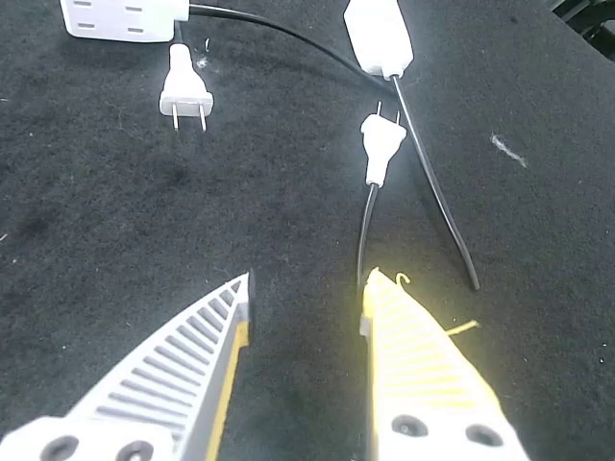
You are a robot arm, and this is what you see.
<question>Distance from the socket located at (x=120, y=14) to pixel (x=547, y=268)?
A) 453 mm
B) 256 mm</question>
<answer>B)</answer>
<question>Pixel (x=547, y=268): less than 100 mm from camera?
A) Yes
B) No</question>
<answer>B)</answer>
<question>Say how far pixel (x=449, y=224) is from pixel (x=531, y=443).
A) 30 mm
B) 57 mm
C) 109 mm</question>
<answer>C)</answer>
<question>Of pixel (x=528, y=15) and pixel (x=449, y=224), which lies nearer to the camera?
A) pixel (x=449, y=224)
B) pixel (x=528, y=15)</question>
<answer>A)</answer>
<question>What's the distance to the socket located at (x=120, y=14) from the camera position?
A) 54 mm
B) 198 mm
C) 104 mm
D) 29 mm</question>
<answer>B)</answer>
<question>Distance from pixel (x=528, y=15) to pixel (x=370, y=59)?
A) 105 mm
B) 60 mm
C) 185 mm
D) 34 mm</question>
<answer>C)</answer>
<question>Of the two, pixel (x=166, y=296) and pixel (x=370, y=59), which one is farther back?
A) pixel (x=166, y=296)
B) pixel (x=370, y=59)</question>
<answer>B)</answer>
